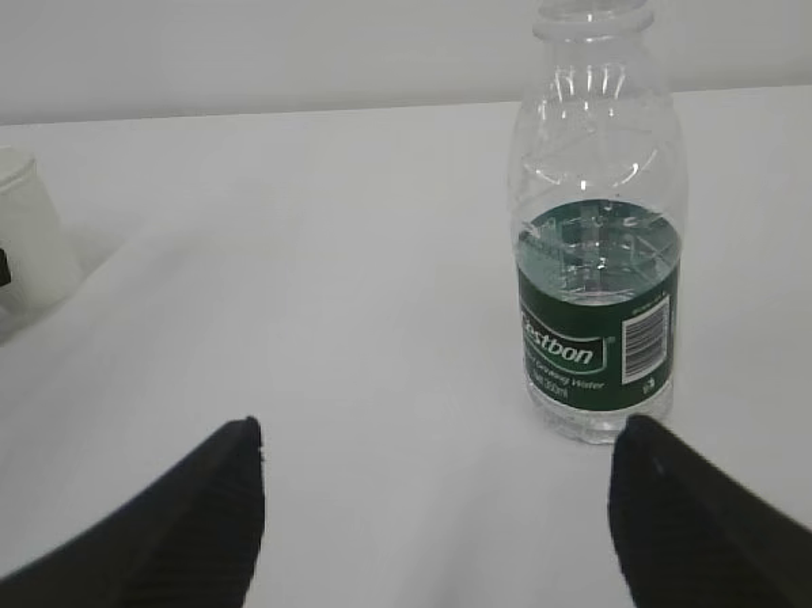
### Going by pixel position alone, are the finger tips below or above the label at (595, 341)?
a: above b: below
b

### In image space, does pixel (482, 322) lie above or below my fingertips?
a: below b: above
b

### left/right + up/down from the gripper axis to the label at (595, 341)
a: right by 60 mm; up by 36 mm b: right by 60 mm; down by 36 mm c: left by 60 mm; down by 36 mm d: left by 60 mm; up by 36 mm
b

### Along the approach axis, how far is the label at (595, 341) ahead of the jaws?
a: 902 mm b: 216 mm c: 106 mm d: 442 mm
c

